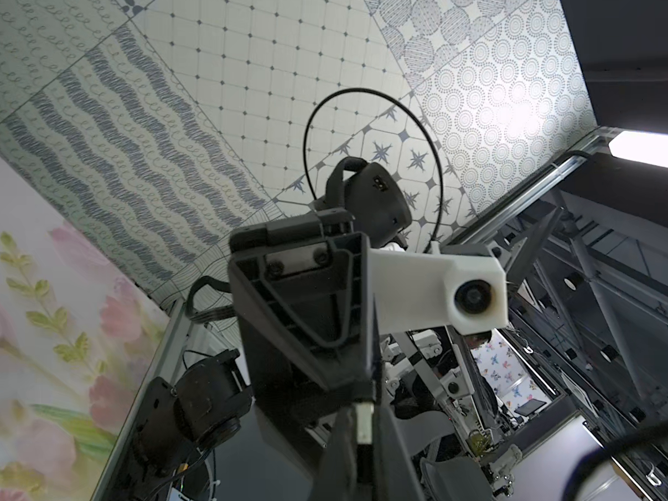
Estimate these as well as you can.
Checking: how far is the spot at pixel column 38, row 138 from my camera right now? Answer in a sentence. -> Looking through the camera, the spot at pixel column 38, row 138 is about 65.7 cm away.
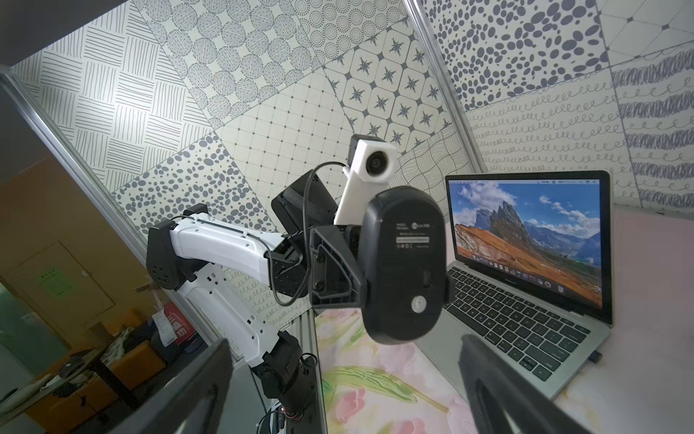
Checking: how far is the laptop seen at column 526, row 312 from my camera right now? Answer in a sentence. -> Looking through the camera, the laptop seen at column 526, row 312 is about 41.5 cm away.
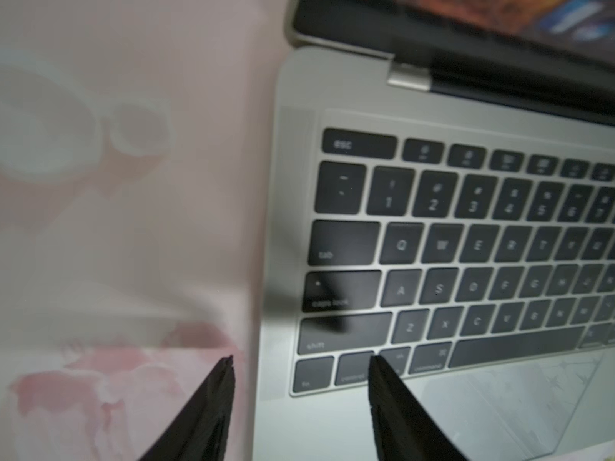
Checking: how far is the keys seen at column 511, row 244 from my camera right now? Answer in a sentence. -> Looking through the camera, the keys seen at column 511, row 244 is about 11.0 cm away.
